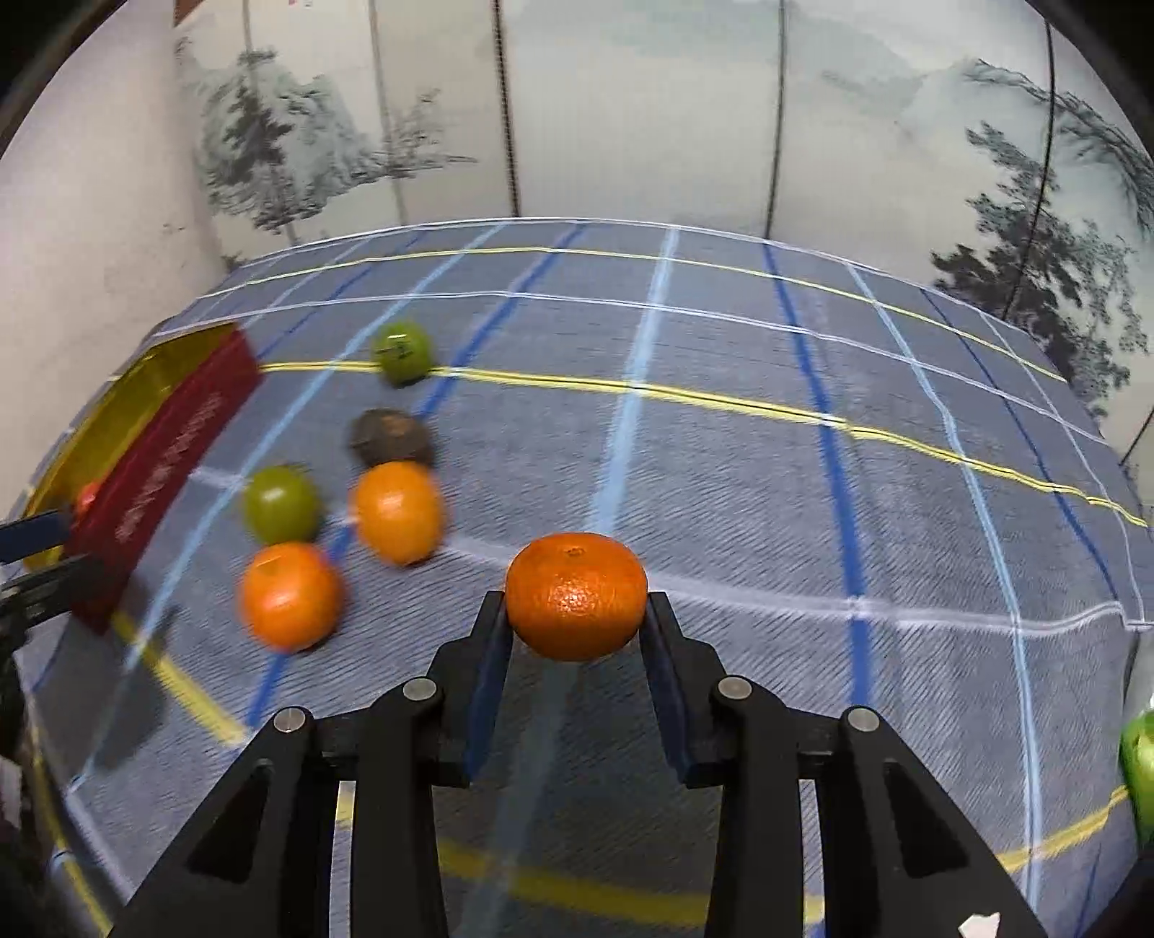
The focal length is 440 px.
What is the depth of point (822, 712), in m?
0.12
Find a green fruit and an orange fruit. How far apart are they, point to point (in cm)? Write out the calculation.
Green fruit: pixel (282, 499), depth ≈ 15.3 cm
Orange fruit: pixel (575, 591), depth ≈ 10.3 cm
Difference in the image plane ≈ 12.1 cm
Depth difference = 15.3 - 10.3 = 5.0 cm
Total distance = √(difference in the image plane² + depth difference²) = √(12.1² + 5.0²) = 13.1 cm
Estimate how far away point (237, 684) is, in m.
0.13
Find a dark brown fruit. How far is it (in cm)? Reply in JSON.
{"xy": [382, 434], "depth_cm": 17.5}
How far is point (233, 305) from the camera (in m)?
0.42
